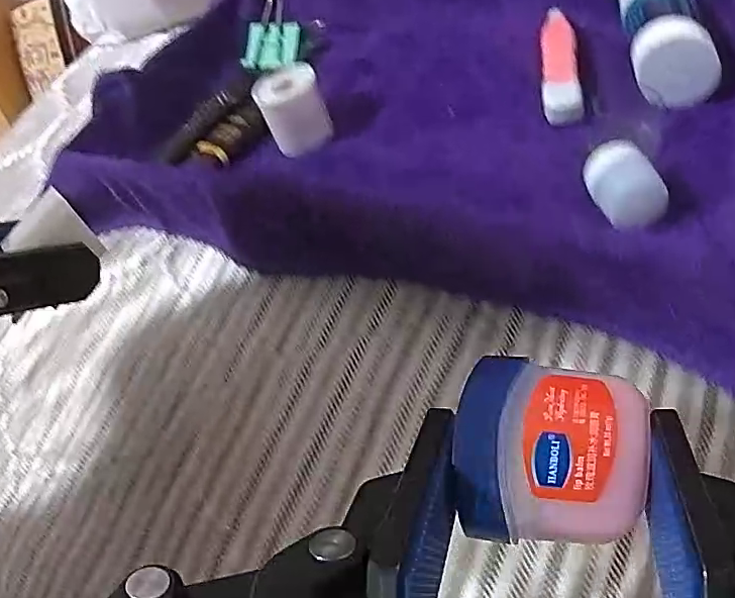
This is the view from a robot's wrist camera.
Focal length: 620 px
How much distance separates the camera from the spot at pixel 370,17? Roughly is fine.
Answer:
Its depth is about 35 cm.
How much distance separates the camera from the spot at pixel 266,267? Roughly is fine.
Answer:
Its depth is about 24 cm.
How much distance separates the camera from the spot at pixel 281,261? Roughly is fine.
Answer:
Its depth is about 23 cm.
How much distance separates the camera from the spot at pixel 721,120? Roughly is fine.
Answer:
Its depth is about 21 cm.
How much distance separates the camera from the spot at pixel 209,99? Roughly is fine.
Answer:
Its depth is about 35 cm.
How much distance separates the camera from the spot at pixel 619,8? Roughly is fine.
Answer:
Its depth is about 25 cm.
